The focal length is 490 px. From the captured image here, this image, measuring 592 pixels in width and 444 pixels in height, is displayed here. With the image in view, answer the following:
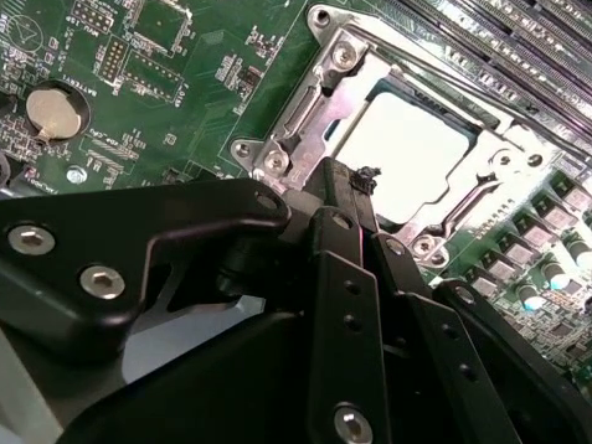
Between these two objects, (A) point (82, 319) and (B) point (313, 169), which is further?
(B) point (313, 169)

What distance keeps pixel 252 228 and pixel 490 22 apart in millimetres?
107

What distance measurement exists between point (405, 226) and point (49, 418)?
0.495ft

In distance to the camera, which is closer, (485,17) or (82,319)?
(82,319)

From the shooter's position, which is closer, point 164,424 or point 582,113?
point 164,424

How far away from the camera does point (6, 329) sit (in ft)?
0.232

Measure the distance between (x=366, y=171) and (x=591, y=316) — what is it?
0.133m

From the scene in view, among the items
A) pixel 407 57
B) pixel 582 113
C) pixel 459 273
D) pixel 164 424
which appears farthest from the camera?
pixel 459 273

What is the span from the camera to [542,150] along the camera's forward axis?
0.584 feet

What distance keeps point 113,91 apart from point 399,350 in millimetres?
141

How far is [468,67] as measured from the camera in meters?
0.164

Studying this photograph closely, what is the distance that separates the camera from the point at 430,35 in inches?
6.28

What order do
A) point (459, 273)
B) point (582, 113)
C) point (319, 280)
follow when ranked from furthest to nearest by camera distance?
point (459, 273)
point (582, 113)
point (319, 280)

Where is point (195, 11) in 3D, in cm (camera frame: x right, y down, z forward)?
(-3.3, -7.0, 16.1)

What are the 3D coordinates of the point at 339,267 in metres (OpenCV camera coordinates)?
(0.009, 0.009, 0.098)

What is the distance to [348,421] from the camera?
0.212ft

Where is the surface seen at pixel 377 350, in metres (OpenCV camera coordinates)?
(0.013, 0.021, 0.080)

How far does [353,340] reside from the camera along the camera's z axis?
3.13 inches

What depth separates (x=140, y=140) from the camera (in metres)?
0.189

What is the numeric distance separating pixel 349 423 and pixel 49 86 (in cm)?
16.3

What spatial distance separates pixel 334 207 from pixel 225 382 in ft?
0.211

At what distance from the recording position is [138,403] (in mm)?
63

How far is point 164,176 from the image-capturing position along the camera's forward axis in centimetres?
19.5
